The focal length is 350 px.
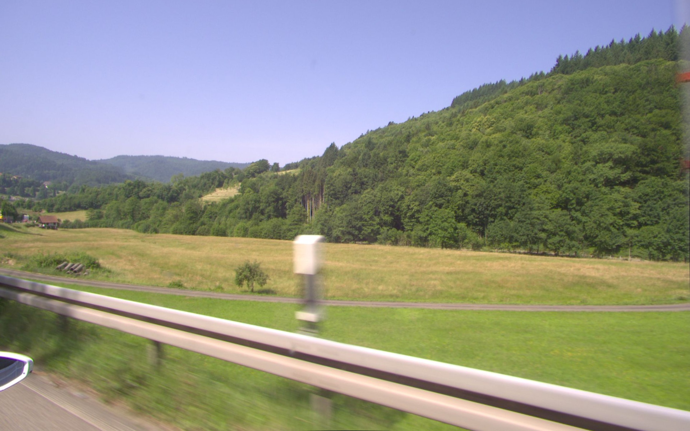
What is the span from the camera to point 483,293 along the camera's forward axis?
5231 centimetres

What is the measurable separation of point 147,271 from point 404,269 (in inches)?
1862

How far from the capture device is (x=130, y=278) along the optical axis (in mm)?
51816

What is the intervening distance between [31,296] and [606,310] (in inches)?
2113

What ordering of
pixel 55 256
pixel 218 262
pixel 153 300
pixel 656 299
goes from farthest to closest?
pixel 218 262, pixel 55 256, pixel 656 299, pixel 153 300

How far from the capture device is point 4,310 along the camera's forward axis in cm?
519

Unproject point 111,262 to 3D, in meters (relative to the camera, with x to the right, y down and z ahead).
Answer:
(-47.82, 7.84, 72.20)

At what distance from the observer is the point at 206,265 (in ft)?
233

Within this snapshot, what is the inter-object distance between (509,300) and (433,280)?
12645 mm

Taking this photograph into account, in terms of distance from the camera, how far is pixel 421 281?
5694 cm

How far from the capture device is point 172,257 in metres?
78.7

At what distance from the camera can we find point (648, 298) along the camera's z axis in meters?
49.7

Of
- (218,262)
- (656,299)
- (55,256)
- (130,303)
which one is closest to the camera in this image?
(130,303)

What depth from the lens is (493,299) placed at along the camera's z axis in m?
49.5

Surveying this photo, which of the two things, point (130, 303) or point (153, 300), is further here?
point (153, 300)

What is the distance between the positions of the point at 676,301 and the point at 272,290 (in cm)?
5536

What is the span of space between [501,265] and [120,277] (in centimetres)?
6995

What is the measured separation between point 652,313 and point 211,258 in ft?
246

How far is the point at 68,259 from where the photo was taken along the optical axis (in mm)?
55945

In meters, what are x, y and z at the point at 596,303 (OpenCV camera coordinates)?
(32.83, 10.28, 46.14)

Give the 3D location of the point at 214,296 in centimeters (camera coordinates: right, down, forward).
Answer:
(-1696, 918, 4547)

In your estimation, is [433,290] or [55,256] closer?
[433,290]

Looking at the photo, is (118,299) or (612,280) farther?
(612,280)
